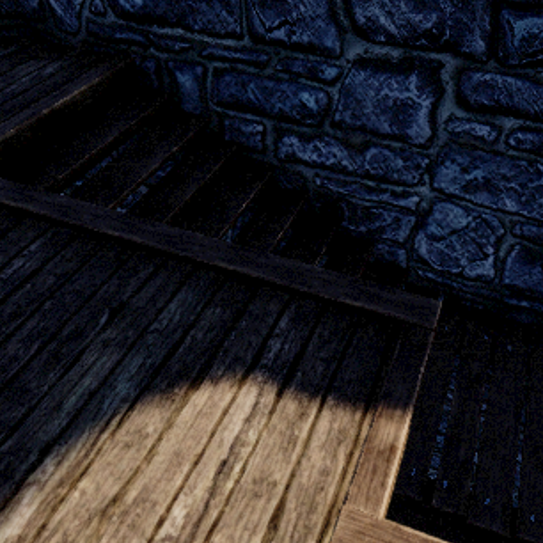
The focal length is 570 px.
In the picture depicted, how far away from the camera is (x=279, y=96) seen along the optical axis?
4.63m

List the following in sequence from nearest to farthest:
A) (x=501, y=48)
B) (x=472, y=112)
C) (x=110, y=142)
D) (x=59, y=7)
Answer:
(x=501, y=48), (x=472, y=112), (x=110, y=142), (x=59, y=7)

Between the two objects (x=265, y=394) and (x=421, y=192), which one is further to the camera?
(x=421, y=192)

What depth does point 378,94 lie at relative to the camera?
419 cm

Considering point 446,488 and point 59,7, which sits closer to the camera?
point 446,488

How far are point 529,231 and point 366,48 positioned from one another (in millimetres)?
2014

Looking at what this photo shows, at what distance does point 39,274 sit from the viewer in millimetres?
3286

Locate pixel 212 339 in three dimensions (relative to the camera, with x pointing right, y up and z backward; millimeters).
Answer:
(-255, -297, -2901)

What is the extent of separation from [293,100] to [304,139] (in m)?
0.37

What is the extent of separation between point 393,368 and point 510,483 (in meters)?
2.14

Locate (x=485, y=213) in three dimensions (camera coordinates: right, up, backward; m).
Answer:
(1.79, 0.48, -4.50)

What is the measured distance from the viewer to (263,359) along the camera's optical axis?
280 centimetres

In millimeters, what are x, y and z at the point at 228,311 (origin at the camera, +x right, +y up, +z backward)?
(-192, -174, -3014)

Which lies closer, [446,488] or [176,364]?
[176,364]

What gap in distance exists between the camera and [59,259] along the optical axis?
335 centimetres

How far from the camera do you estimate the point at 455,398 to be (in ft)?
15.1

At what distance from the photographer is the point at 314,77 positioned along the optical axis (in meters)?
4.34

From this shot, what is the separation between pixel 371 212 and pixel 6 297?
2.94 m

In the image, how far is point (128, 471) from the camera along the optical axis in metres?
2.50

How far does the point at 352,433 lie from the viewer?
8.23 feet

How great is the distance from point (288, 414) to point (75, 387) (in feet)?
3.07

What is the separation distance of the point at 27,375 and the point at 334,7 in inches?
116

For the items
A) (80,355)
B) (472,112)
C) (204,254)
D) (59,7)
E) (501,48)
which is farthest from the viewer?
(59,7)
